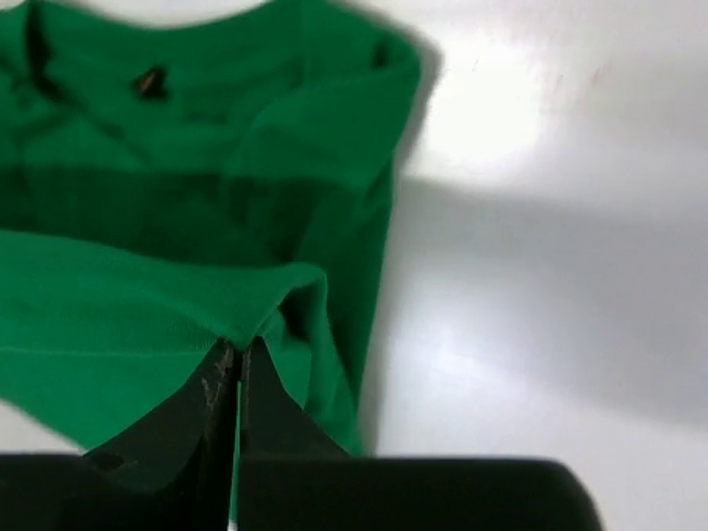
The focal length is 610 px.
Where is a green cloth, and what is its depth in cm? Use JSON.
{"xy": [178, 184], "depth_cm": 26.4}
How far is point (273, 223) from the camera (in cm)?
24.2
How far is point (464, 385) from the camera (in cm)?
22.6
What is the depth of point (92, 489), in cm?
3.7
